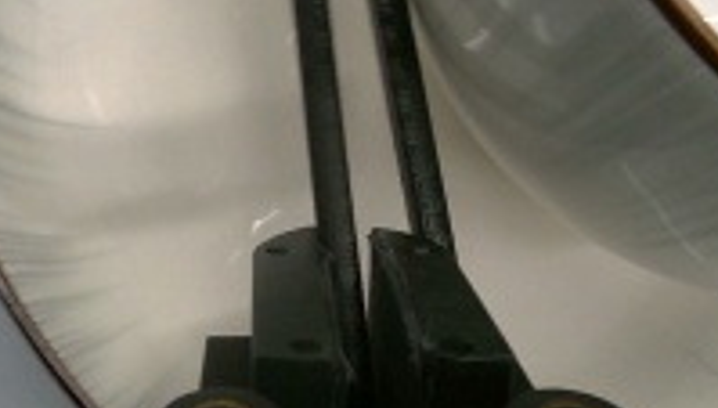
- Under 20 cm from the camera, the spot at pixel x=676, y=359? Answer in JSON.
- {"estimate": true}
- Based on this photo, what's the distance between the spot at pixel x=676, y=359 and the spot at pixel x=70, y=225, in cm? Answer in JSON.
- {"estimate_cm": 10.8}
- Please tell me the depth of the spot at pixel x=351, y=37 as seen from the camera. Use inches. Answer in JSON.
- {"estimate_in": 5.4}
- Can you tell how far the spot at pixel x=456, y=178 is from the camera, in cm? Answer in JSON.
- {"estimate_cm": 14.4}
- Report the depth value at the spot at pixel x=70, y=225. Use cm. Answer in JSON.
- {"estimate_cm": 10.9}
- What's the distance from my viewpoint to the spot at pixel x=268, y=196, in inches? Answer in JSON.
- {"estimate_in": 5.1}
